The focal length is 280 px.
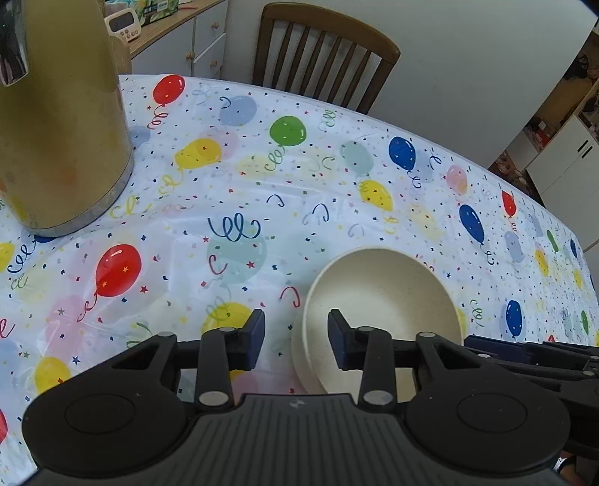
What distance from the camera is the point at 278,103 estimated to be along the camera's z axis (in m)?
0.30

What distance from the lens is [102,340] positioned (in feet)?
0.48

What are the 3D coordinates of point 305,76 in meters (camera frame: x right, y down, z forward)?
(0.034, -0.606, 0.853)

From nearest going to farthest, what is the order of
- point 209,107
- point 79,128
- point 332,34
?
point 79,128
point 209,107
point 332,34

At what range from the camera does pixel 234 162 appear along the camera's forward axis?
0.836ft

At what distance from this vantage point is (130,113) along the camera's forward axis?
254mm

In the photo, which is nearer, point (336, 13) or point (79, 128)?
point (79, 128)

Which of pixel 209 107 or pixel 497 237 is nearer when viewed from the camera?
pixel 209 107

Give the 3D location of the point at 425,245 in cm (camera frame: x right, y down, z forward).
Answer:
(13.1, -0.4, 26.3)

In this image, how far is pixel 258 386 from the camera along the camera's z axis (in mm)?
169

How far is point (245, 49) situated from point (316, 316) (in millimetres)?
990

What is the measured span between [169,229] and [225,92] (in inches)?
7.50

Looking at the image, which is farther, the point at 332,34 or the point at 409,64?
the point at 409,64

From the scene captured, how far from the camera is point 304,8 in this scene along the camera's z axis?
62.9 cm

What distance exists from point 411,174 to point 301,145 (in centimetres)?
13.9

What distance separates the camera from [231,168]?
0.819ft

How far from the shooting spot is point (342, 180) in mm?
278

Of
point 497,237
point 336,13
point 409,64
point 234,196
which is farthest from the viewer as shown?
point 409,64

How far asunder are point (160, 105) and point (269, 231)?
8.06 inches

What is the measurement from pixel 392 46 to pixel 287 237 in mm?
760

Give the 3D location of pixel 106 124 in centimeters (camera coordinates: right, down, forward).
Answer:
(-14.2, -9.4, 15.9)

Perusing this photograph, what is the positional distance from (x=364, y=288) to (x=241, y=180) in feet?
0.47

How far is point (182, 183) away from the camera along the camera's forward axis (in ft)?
0.75
